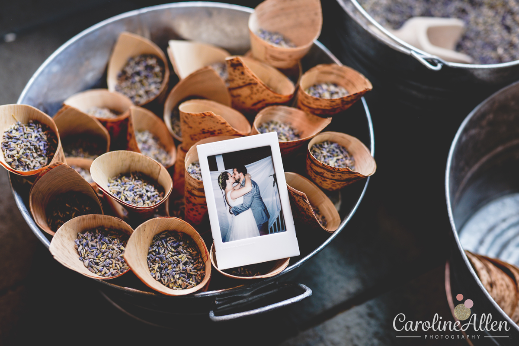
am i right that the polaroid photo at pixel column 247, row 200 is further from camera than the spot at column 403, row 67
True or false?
False
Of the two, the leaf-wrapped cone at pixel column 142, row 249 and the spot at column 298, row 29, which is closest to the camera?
The leaf-wrapped cone at pixel column 142, row 249
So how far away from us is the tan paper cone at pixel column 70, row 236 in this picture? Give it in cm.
30.0 centimeters
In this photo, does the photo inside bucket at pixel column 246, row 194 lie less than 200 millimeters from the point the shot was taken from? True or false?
False
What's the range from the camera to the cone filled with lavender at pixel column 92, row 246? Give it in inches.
11.9 inches
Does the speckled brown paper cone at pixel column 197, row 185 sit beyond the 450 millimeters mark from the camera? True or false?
False
